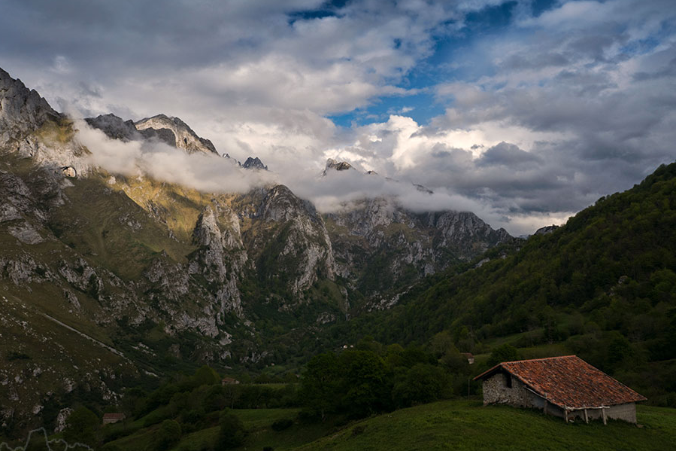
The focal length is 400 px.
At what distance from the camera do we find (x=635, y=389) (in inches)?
2545

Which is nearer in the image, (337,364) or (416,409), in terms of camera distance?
(416,409)

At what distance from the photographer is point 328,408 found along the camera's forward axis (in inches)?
2741

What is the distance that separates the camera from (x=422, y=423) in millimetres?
36858

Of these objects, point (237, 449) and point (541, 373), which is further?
point (237, 449)

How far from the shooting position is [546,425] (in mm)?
34273

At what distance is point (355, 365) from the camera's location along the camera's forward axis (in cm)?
6623

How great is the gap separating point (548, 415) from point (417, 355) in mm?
43694

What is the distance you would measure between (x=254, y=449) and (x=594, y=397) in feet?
165

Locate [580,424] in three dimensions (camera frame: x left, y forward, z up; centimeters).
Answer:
(-2172, 3617, -1793)

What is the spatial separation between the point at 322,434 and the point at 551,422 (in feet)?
126

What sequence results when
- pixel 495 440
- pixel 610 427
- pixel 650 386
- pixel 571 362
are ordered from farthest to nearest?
pixel 650 386 → pixel 571 362 → pixel 610 427 → pixel 495 440

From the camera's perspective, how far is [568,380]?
136 ft

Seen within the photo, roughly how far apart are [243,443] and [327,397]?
53.5 feet

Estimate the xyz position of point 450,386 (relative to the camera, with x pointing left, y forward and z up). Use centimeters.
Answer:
(-1757, 6268, -2527)

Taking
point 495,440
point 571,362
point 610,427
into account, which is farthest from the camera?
point 571,362

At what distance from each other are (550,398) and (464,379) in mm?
34465

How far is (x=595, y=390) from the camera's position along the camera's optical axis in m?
40.4

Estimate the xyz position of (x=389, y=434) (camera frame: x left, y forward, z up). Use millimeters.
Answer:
(-4818, 37319, -19508)

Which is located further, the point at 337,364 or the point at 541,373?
the point at 337,364

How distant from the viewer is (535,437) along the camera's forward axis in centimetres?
3171

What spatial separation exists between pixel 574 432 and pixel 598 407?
5.74 metres

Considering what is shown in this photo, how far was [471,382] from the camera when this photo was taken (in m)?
63.7
